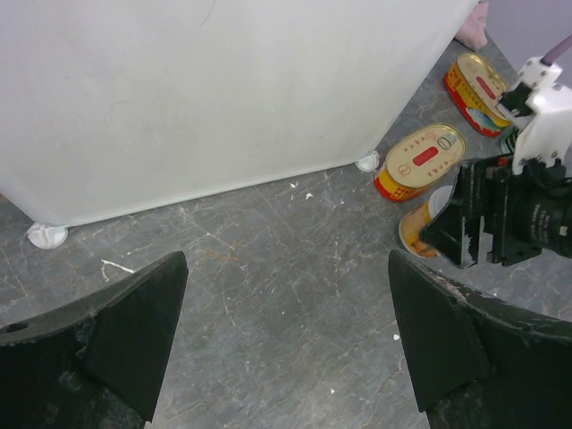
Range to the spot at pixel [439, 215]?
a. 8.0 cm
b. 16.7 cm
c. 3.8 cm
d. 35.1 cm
d. 35.1 cm
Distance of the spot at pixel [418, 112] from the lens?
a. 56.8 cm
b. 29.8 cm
a. 56.8 cm
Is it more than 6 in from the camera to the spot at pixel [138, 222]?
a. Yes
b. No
a. Yes
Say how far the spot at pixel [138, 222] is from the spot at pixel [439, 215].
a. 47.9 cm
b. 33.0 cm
b. 33.0 cm
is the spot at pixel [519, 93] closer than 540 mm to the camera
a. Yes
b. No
a. Yes
